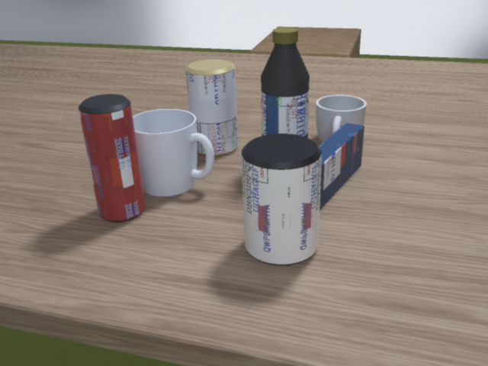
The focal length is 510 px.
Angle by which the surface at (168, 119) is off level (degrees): 89
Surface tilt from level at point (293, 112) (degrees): 90
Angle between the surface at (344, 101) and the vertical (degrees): 1
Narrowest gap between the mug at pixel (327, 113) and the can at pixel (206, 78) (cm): 11
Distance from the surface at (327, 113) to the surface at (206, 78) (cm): 17
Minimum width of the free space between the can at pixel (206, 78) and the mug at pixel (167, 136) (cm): 4
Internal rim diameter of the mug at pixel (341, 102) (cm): 6
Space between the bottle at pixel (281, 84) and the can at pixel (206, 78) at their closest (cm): 5
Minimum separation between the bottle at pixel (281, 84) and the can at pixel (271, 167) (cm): 12
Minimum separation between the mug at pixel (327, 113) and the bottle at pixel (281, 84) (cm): 4
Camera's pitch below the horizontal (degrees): 28
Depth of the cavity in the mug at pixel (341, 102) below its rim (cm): 6
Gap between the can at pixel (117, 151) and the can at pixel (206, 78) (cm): 14
